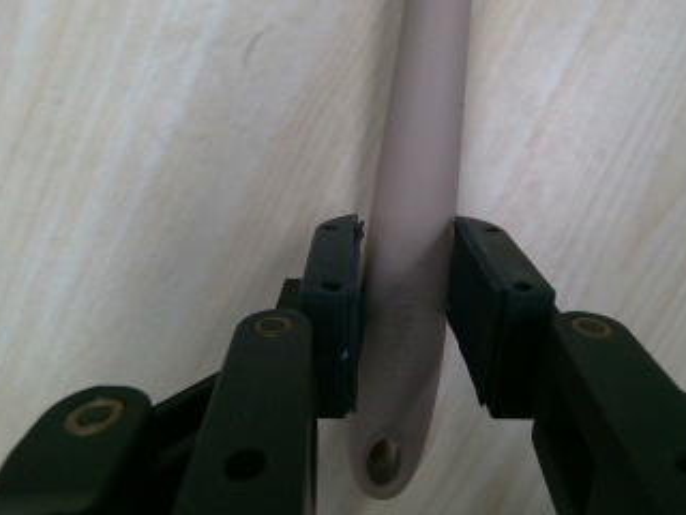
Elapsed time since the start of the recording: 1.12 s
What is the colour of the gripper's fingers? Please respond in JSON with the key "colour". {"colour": "black"}
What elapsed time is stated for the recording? 1.12 s
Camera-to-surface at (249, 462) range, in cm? ~5 cm.
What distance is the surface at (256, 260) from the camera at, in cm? ~12 cm.
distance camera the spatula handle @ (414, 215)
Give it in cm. ~9 cm.
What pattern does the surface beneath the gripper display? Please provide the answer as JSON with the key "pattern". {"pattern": "wood grain"}
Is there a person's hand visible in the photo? No, there is not.
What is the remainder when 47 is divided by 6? The remainder is 5.
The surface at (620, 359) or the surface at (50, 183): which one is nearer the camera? The surface at (620, 359).
